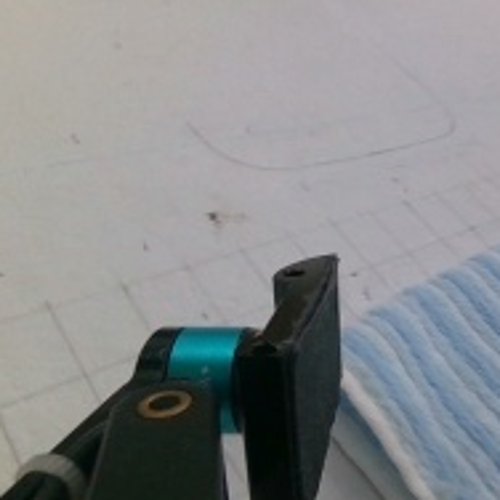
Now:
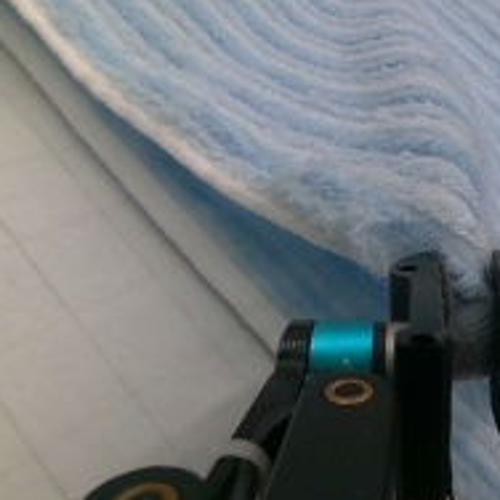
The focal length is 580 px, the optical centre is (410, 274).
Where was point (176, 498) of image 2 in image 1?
on the gripper
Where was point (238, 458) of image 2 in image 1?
on the gripper
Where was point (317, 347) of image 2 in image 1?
on the gripper
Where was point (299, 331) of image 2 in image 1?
on the gripper
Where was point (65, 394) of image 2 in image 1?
out of view
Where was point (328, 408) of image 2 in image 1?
on the gripper
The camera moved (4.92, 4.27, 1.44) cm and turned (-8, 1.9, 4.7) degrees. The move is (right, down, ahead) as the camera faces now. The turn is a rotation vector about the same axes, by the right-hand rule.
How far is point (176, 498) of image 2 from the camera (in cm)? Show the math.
In image 1: it moves with the camera, so can't triangulate
Depth by eye: about 5.6 cm
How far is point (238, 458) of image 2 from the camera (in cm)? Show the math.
In image 1: it moves with the camera, so can't triangulate
Depth by eye: about 6.3 cm
